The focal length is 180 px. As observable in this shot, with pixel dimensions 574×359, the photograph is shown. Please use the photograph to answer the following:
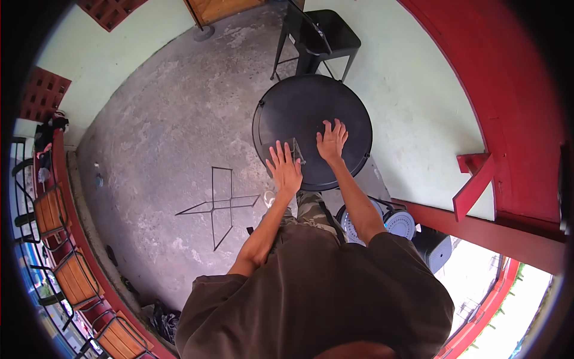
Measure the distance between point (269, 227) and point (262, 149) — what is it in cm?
30.3

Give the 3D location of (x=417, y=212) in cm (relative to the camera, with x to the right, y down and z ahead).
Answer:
(98.8, 20.0, 118.1)

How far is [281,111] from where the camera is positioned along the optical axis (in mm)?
615

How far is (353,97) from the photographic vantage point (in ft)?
2.114

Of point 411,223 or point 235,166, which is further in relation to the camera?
point 235,166

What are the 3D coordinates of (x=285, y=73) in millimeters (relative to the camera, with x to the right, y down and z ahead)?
(-45, -952, 1341)

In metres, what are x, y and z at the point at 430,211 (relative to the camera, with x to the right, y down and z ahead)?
(1.005, 0.178, 1.047)

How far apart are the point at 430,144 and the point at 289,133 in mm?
769

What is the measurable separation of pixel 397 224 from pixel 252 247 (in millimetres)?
969

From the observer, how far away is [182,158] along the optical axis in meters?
1.301

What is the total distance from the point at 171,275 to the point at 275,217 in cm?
165.0

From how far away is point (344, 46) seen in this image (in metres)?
0.645

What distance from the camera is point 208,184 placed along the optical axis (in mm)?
1330

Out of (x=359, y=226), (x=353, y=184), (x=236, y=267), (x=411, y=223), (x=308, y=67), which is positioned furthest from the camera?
(x=411, y=223)

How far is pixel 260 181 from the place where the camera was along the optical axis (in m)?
1.385

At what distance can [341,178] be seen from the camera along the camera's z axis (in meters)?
0.489

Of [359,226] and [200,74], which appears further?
[200,74]

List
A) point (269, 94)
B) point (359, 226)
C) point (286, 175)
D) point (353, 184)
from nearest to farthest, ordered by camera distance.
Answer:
point (359, 226) < point (353, 184) < point (286, 175) < point (269, 94)

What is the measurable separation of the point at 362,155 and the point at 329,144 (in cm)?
17.9

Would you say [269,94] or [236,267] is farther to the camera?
[269,94]

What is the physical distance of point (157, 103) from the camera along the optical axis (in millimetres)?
1207

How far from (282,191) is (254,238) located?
174mm

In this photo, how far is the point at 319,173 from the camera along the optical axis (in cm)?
66.6
